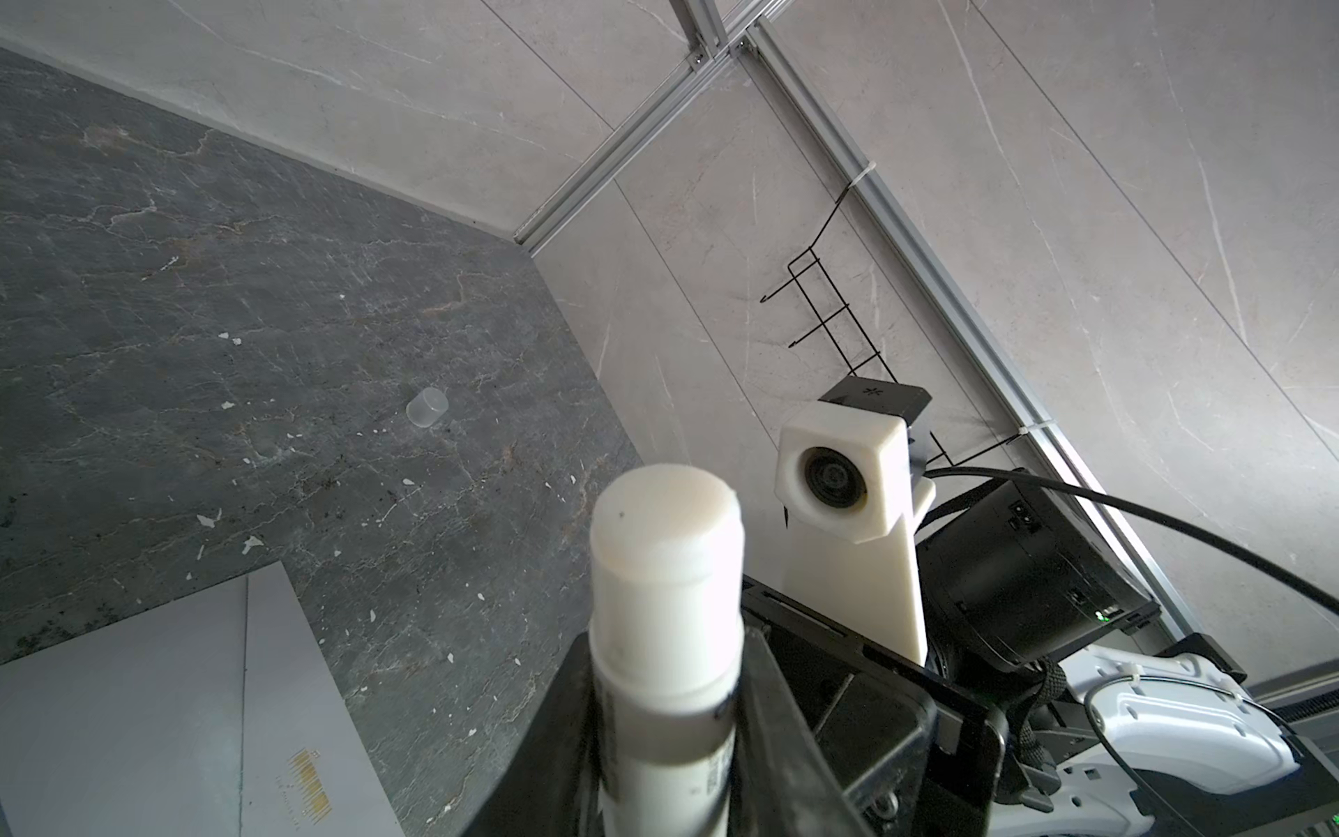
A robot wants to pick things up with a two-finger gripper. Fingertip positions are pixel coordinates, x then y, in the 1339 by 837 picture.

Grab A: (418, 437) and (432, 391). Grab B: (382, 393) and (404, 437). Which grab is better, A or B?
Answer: A

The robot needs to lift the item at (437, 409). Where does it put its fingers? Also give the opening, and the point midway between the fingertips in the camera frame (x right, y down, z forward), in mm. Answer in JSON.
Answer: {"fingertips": [[402, 392], [442, 430]], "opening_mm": 45, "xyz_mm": [-223, 13, 423]}

